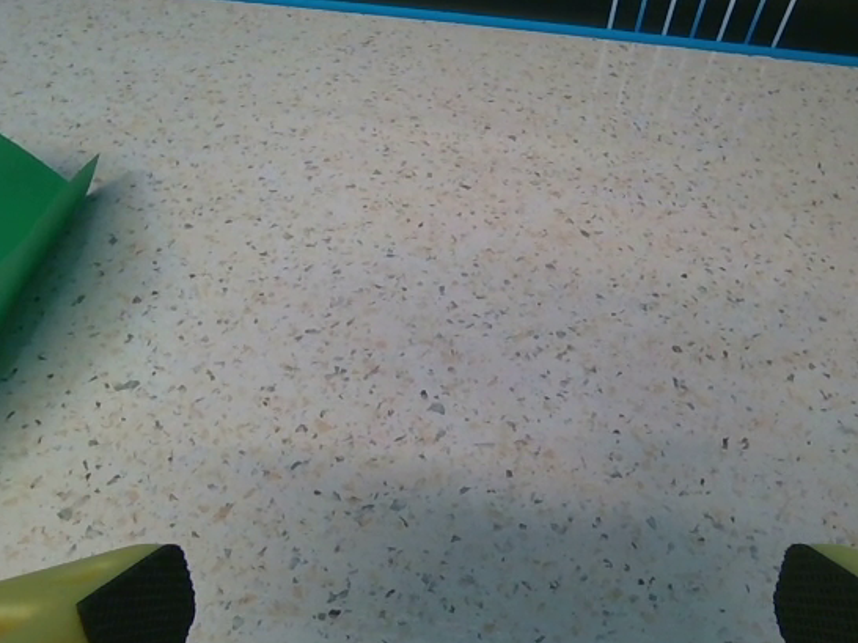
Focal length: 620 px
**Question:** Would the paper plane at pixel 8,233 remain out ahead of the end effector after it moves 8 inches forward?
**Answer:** No

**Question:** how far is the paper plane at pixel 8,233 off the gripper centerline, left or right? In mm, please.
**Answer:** left: 164

